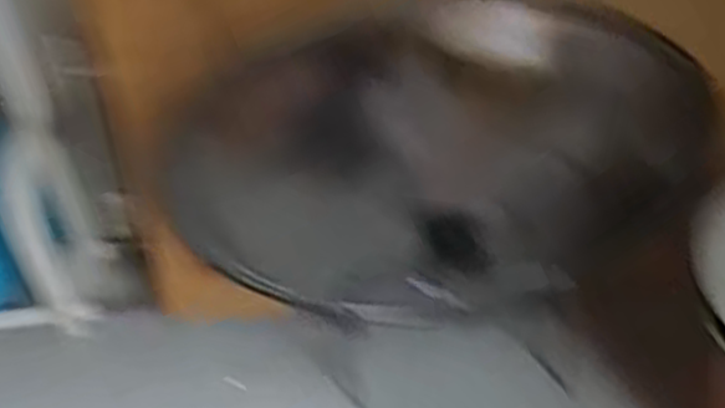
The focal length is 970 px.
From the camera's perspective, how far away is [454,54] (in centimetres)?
48.2

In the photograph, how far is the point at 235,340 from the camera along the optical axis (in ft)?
2.516

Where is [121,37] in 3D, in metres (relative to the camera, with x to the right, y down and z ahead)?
(-0.162, -0.111, 0.659)

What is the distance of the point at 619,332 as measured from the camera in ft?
2.304

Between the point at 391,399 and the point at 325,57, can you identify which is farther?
the point at 391,399

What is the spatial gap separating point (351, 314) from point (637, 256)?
0.212 meters

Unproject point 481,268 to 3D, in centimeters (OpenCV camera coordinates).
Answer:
(7.7, 4.1, 62.5)

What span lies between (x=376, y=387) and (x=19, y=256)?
0.303m

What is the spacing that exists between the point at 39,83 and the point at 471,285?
55.3 centimetres

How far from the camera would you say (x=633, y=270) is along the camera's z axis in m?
0.681

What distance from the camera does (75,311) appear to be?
0.800 meters

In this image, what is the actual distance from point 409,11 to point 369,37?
2.6cm

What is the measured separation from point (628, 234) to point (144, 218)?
0.346 meters

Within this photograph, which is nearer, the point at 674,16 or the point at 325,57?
the point at 325,57

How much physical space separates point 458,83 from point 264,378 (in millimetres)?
337

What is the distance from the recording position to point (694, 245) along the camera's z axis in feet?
1.949

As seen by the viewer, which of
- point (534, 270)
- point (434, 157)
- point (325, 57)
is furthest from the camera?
point (534, 270)

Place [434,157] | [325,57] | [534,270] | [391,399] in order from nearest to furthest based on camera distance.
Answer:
[325,57] → [434,157] → [534,270] → [391,399]

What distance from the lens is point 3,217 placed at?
2.481 ft

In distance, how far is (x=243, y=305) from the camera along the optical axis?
78.2 cm

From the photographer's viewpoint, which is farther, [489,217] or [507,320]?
[507,320]

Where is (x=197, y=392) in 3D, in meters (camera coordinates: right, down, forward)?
(-0.128, 0.146, 0.759)

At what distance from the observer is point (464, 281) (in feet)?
2.077
